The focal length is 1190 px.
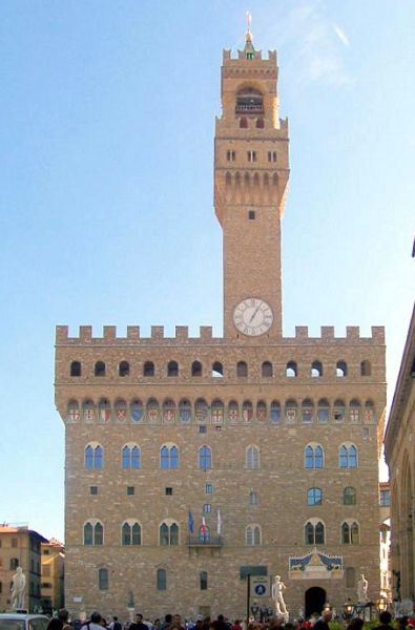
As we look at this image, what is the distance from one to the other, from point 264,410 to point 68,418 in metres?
9.66

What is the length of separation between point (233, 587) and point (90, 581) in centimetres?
681

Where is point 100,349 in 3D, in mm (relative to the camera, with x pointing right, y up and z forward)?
(-5343, -1702, 59156)

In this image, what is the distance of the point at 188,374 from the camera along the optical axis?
193 ft

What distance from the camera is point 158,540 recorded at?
57219 millimetres

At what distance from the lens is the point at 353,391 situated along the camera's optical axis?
5881 cm

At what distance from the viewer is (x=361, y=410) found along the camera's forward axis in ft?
193

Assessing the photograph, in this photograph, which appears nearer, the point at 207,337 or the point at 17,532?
the point at 207,337

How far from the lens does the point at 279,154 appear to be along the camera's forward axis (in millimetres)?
63719

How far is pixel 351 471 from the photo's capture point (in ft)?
191

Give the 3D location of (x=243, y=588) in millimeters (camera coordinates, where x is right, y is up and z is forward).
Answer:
(1705, -13061, 56625)

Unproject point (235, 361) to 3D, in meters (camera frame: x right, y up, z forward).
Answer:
(1.42, -2.33, 59.25)

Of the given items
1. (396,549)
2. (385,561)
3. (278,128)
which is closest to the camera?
(396,549)

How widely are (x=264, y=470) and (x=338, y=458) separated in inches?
147

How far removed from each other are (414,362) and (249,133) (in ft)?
105

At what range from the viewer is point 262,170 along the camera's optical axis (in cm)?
6316

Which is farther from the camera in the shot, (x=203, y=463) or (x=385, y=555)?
(x=385, y=555)

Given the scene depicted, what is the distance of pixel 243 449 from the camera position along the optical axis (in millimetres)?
58375

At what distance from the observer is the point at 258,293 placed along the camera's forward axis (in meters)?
61.1

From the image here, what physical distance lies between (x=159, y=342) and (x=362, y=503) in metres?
12.8

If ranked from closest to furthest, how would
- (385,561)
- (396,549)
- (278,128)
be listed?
(396,549)
(278,128)
(385,561)

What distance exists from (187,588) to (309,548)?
615 centimetres

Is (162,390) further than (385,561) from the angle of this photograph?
No
